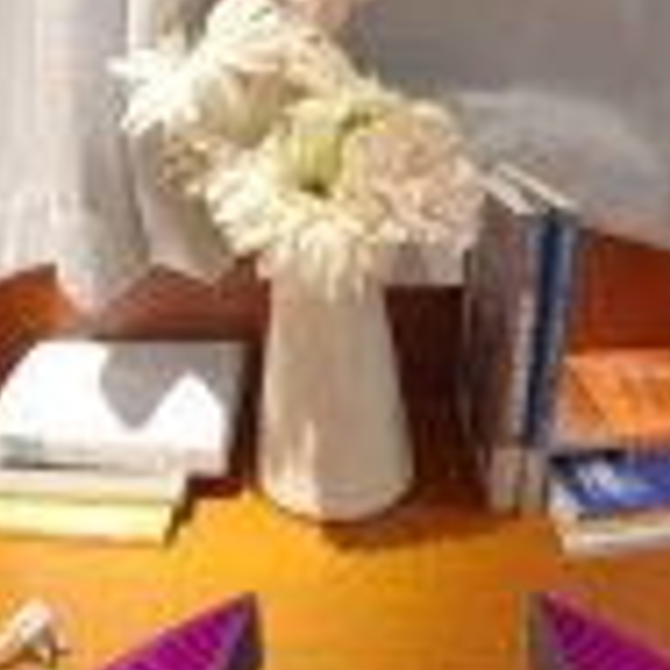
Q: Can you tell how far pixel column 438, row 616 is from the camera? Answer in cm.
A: Around 38.1 cm.
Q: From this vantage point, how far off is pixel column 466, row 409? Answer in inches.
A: Depth: 21.9 in.
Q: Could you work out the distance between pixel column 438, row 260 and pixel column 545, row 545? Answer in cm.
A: approx 25.0 cm
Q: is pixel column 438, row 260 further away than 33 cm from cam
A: yes
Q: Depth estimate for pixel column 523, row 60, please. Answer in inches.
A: Roughly 19.9 in from the viewpoint.
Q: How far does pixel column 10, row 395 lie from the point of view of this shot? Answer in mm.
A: Pixel column 10, row 395 sits about 521 mm away.
